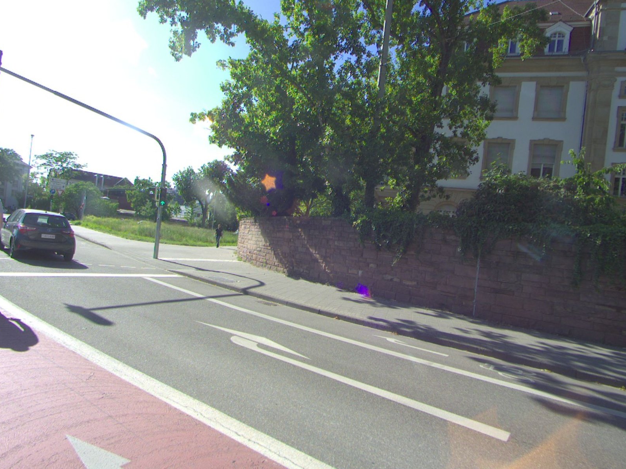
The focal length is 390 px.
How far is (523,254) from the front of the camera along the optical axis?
31.9ft

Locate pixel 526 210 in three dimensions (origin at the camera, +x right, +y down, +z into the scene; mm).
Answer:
(5441, -591, 10090)

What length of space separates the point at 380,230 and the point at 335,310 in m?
3.86

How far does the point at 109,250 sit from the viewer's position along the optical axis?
19.3m

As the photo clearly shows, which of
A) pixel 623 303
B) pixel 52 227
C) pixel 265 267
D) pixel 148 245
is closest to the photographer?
pixel 623 303

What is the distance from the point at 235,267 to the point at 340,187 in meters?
6.24

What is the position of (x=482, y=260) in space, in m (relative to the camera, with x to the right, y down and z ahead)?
(4.42, 0.66, 10.23)

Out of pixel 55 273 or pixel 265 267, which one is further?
pixel 265 267

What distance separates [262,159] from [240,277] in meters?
5.17

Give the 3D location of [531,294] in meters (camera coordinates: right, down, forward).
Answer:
(5.30, 1.41, 9.53)

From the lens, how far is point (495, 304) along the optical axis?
393 inches

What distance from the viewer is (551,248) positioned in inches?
366

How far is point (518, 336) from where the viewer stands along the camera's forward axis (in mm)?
8561

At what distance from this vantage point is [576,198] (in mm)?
9850

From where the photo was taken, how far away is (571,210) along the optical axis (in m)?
10.2

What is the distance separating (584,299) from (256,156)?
46.4 feet

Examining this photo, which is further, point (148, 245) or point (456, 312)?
point (148, 245)

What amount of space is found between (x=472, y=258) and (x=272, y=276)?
292 inches

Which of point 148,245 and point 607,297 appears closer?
point 607,297

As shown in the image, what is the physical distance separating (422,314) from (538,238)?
326cm

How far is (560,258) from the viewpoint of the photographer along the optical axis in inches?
364

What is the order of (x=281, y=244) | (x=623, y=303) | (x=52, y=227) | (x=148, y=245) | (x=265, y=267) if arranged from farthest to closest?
(x=148, y=245) → (x=265, y=267) → (x=281, y=244) → (x=52, y=227) → (x=623, y=303)

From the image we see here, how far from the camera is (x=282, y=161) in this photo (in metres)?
18.4
